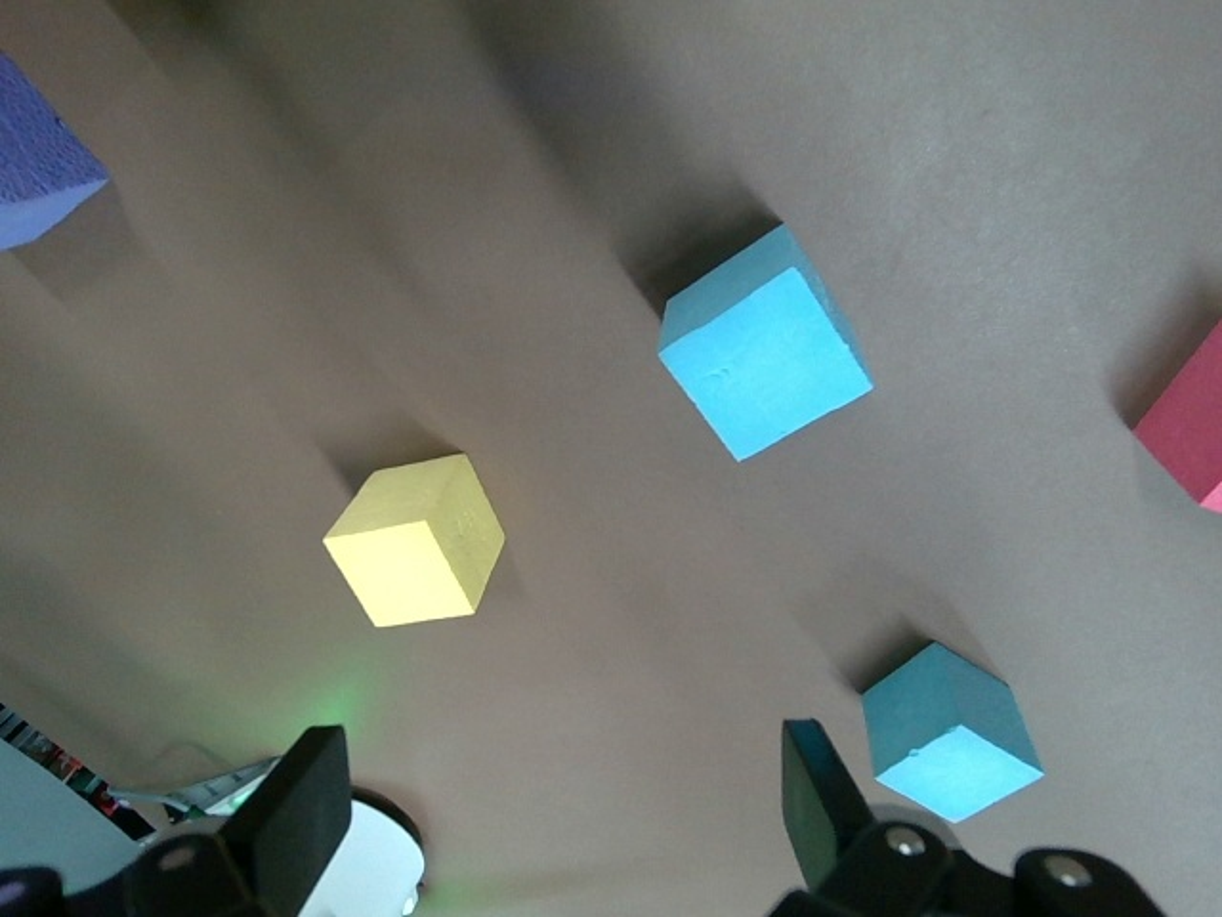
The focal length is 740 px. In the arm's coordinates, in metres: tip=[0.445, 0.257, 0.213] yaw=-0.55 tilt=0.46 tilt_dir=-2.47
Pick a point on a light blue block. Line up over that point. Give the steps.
Light blue block: at (948, 732)
Going straight down, the gripper lands at: (664, 349)
Offset right in the image ≈ 0.155 m
Offset up in the image ≈ -0.175 m
Image right, in the arm's axes = (cos(yaw), sin(yaw)) = (cos(-0.55), sin(-0.55)) = (0.853, -0.523)
Image up, in the arm's axes = (-sin(yaw), cos(yaw)) = (0.523, 0.853)
Move = offset right × image right + offset up × image up = 0.155 × (0.853, -0.523) + (-0.175) × (0.523, 0.853) = (0.041, -0.230) m
New position = tip + move = (0.445, 0.257) + (0.041, -0.230) = (0.486, 0.027) m
Distance to move = √(0.041² + (-0.230)²) = 0.234 m
Already lined up (within 0.02 m)? 0.234 ≥ 0.02, so no
